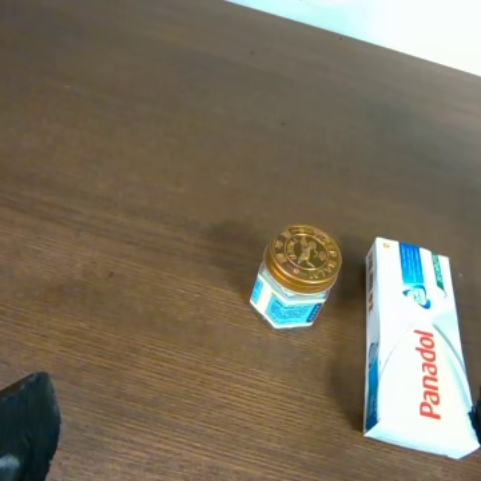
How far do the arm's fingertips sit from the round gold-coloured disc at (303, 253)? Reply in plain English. The Euclidean distance from the gripper fingertips to the round gold-coloured disc at (303, 253) is 13.4 centimetres.
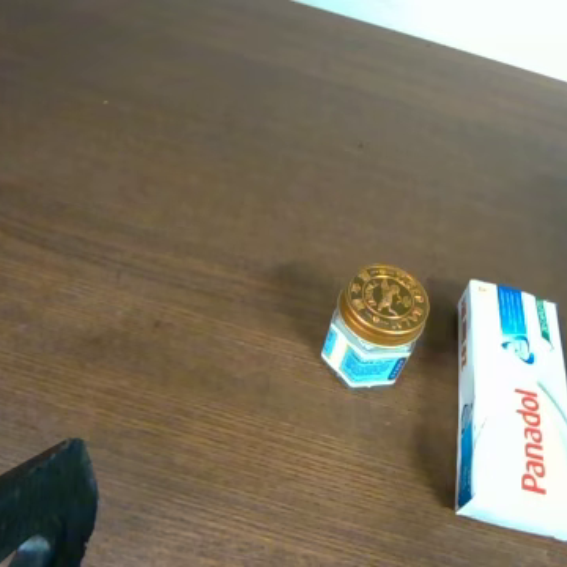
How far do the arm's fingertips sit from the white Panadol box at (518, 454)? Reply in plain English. The Euclidean distance from the gripper fingertips to the white Panadol box at (518, 454) is 14.7 centimetres.
